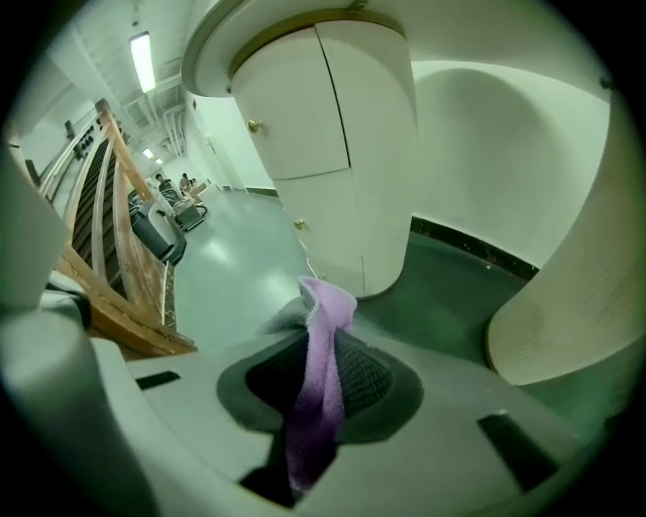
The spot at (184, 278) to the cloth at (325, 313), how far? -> 152.3 centimeters.
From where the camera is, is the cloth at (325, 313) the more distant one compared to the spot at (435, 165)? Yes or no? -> No.
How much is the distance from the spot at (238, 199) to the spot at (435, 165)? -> 240.6 centimeters.
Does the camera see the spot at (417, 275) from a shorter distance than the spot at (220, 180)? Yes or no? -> Yes.
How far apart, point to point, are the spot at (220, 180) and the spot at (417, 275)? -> 419.3 centimeters.
